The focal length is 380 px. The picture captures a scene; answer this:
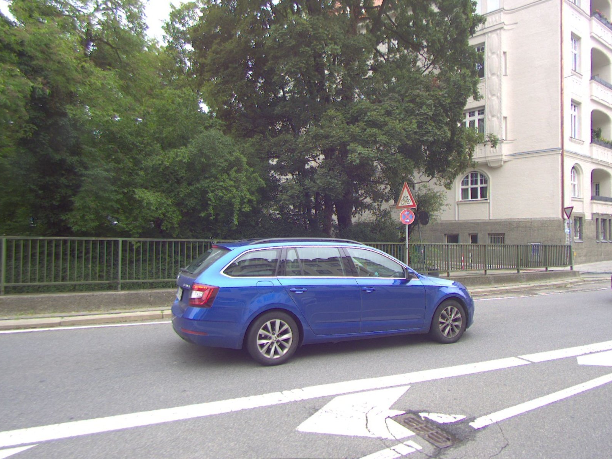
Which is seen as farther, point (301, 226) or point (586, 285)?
point (301, 226)

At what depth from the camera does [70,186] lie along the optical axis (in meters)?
11.8

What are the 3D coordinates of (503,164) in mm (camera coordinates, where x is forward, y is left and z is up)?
(24048, -12537, 3959)

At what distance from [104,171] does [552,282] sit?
15.3 meters

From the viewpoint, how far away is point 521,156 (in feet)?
76.9

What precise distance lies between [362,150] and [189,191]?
6001 millimetres

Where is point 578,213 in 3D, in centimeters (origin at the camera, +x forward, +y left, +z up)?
(2369, -1705, 96)

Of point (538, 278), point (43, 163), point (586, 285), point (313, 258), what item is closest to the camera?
point (313, 258)

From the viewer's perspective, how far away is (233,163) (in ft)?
47.4

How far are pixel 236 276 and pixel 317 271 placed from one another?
1.20 m

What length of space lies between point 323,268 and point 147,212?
29.9 ft

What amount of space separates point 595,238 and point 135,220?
27929 mm

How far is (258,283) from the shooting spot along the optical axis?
14.3ft

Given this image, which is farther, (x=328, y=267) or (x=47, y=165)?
(x=47, y=165)

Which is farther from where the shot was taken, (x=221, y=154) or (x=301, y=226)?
(x=301, y=226)

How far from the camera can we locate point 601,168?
2616 centimetres

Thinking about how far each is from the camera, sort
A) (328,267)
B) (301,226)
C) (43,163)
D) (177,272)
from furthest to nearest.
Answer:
(301,226) > (43,163) > (328,267) > (177,272)

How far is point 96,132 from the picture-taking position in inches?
491

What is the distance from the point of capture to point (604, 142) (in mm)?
25836

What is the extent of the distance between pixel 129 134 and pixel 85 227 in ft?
11.0

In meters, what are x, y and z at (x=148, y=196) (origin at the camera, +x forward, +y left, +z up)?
(11.60, 4.88, 0.96)

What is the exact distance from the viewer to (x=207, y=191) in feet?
40.7

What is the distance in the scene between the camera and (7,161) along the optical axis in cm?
1065
